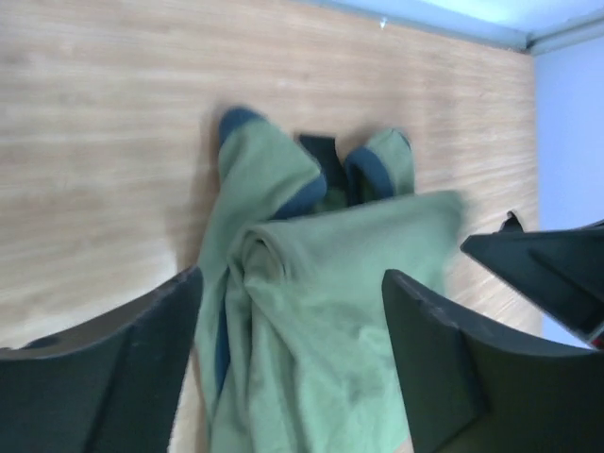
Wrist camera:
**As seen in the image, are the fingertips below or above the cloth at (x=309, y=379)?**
above

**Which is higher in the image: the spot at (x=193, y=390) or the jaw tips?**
the jaw tips

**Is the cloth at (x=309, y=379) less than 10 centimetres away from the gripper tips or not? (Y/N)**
Y

